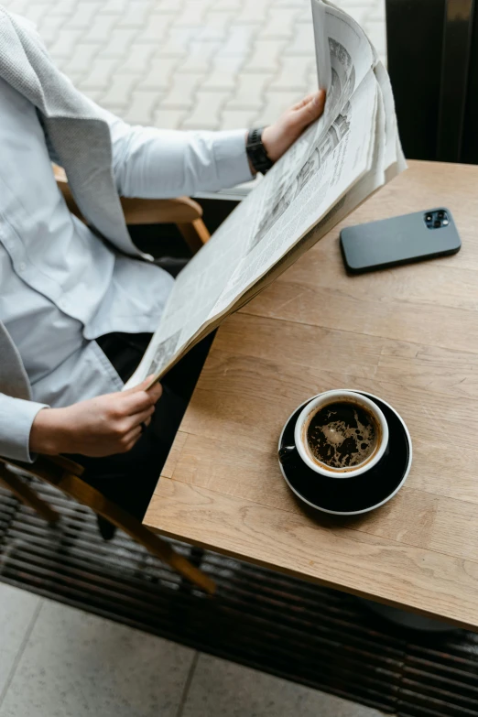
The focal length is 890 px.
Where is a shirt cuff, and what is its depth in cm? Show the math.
Pixel: (232, 157)
Edges: (229, 131), (234, 186)
Size in pixels = √((234 - 229)² + (186 - 131)²) = 55 px
Real size ≈ 7.8 cm
Depth = focal length · real size / size in pixels = 890 · 7.8 / 55 = 126.2 cm
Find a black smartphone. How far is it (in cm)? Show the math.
Pixel: (399, 240)
Edges: (342, 251), (456, 229)
Size in pixels = √((456 - 342)² + (251 - 229)²) = 116 px
Real size ≈ 14.7 cm
Depth = focal length · real size / size in pixels = 890 · 14.7 / 116 = 112.8 cm
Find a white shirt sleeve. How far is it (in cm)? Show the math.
Pixel: (175, 160)
Edges: (113, 157), (248, 164)
Size in pixels = √((248 - 113)² + (164 - 157)²) = 135 px
Real size ≈ 19.7 cm
Depth = focal length · real size / size in pixels = 890 · 19.7 / 135 = 129.9 cm
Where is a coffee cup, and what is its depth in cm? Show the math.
Pixel: (341, 434)
Edges: (294, 434), (387, 434)
Size in pixels = 387 - 294 = 93 px
Real size ≈ 10.4 cm
Depth = focal length · real size / size in pixels = 890 · 10.4 / 93 = 99.5 cm
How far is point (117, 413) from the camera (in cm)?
114.8
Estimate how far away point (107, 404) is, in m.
1.151
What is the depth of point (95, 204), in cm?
130.8
